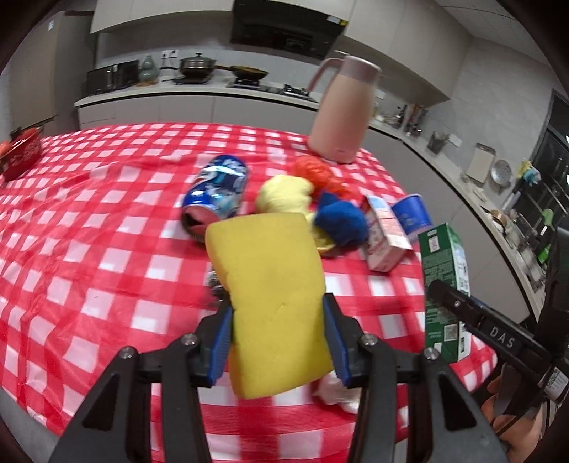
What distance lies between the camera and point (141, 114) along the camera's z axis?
124.2 centimetres

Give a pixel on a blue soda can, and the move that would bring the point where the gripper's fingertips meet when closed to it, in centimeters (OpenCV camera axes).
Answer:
(217,192), offset (-6.0, -8.4, 7.8)

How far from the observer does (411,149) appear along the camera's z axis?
152.2 centimetres

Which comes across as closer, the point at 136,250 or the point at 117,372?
the point at 117,372

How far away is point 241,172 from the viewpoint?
25.4 cm

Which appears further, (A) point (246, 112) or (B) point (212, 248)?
(A) point (246, 112)

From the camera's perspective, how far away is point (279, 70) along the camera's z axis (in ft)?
5.172

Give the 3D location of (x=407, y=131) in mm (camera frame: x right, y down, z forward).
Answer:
(1508, -1278, 1950)

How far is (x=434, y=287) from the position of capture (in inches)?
5.89

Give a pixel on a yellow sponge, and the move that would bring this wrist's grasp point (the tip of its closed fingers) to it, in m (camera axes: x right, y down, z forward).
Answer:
[270,299], offset (-0.003, -0.006, -0.025)

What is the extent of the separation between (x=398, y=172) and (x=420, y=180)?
0.292 m

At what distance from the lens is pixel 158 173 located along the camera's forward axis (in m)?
0.311

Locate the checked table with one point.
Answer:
[89,249]

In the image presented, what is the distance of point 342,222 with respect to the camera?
24.1 centimetres

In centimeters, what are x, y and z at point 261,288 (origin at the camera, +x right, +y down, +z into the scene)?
(-0.8, 2.3, 10.7)

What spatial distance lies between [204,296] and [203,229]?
71mm

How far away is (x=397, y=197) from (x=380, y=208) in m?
0.210

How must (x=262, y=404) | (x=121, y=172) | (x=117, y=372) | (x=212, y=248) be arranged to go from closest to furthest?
(x=117, y=372)
(x=212, y=248)
(x=262, y=404)
(x=121, y=172)

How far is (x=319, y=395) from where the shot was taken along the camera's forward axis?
0.147 metres

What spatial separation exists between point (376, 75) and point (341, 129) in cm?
16.2
